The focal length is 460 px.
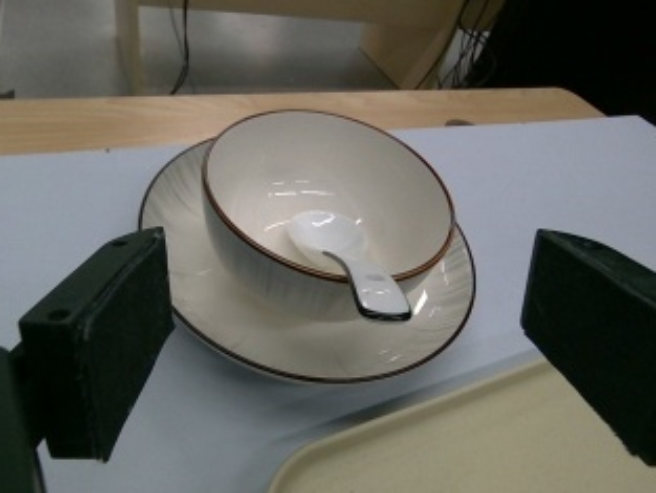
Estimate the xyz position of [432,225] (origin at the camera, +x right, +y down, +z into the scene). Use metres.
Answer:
(0.048, -0.010, 0.212)

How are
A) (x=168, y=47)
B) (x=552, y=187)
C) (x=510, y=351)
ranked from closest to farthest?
(x=510, y=351)
(x=552, y=187)
(x=168, y=47)

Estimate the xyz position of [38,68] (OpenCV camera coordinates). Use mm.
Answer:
(-1020, -629, 1523)

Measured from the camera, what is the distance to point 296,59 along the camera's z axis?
202.7 cm

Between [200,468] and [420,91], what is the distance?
17.73 inches

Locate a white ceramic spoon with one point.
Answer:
(340, 254)

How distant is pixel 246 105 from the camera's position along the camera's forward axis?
403 mm

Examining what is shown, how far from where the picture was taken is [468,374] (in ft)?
0.794

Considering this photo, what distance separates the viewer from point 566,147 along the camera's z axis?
44.9 centimetres

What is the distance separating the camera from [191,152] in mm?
262

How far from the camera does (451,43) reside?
1610 millimetres

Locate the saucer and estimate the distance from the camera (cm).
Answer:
(204,309), 21.5 cm

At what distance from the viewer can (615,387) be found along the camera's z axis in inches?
3.21

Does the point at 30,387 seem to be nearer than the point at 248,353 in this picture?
Yes

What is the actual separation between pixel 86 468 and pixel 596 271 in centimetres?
18.3

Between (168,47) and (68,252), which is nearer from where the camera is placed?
(68,252)

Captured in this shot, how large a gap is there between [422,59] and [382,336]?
1.701 metres

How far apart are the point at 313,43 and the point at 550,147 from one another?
1.987 meters

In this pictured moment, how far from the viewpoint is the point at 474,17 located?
1534 mm
